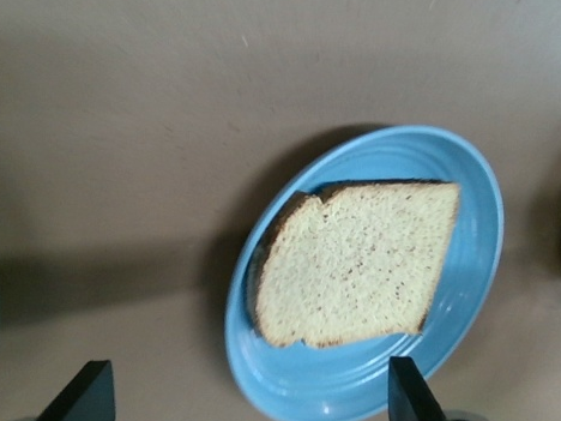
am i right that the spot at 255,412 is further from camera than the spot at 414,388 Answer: yep
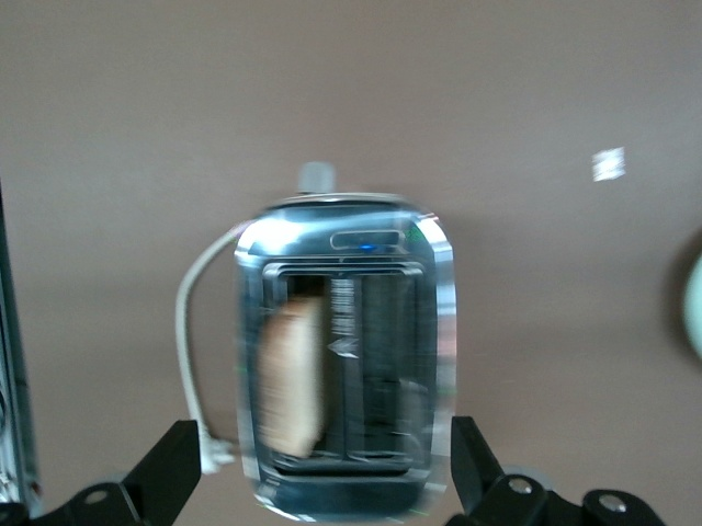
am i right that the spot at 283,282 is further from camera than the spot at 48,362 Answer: nope
